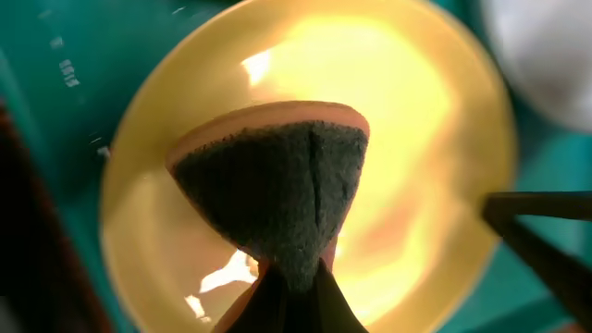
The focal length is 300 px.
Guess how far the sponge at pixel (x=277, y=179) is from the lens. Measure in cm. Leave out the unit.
7.1
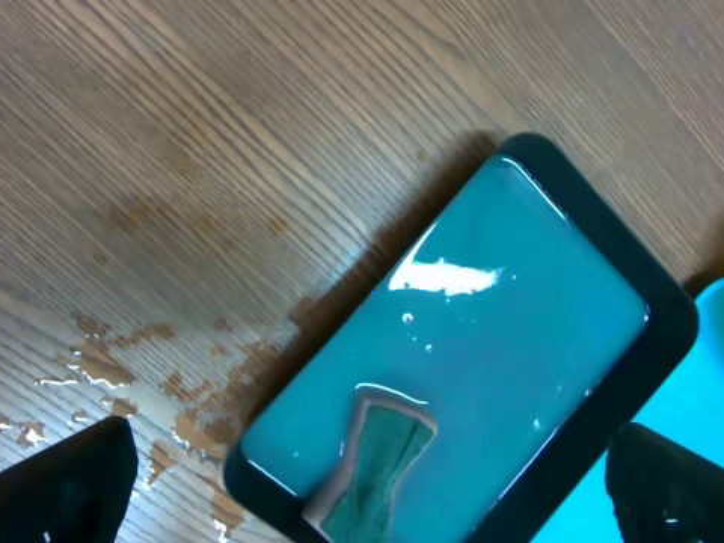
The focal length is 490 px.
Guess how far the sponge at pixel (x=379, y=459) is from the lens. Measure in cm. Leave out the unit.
29.3
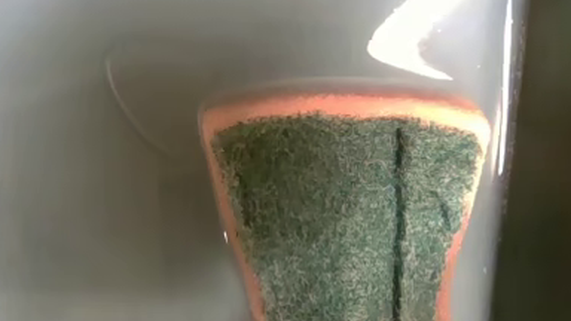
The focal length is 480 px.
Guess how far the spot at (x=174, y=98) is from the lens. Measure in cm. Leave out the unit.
10.1
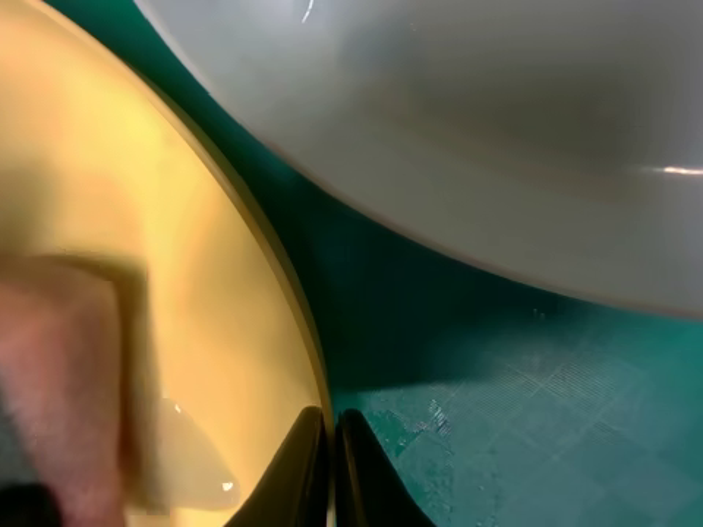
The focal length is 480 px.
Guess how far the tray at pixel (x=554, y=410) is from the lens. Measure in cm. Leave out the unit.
10.0
